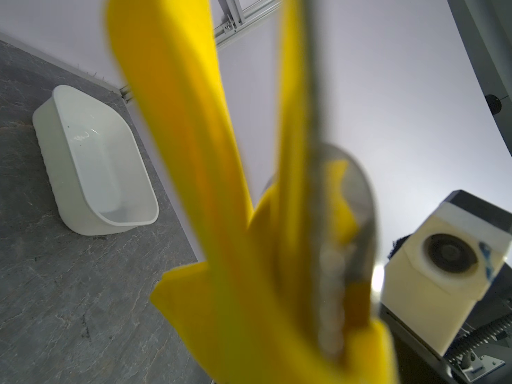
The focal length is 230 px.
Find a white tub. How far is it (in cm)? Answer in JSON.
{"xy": [96, 172], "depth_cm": 45.3}
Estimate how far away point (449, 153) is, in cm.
67.0
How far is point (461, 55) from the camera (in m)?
0.65
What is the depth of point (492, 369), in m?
0.59
